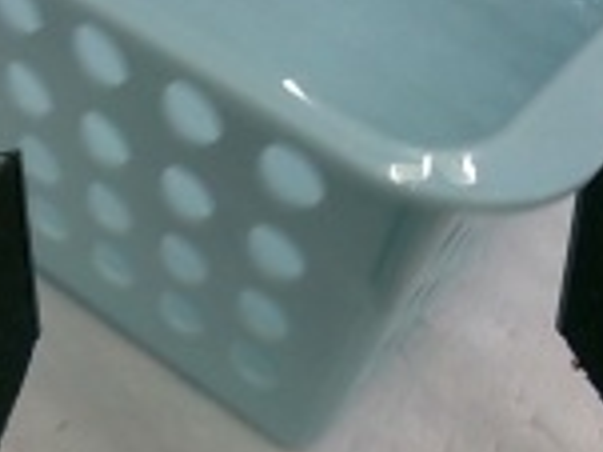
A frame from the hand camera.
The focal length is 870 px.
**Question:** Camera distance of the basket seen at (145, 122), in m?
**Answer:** 0.109 metres

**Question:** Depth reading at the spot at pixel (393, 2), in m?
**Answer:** 0.250 metres

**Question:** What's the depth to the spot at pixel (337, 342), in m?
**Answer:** 0.116 metres

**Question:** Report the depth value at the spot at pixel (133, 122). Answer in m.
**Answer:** 0.111 metres

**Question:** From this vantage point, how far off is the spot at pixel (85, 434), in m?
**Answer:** 0.151 metres

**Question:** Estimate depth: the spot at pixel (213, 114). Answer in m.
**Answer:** 0.099 metres

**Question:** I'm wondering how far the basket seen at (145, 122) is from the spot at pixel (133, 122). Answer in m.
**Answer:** 0.003 metres

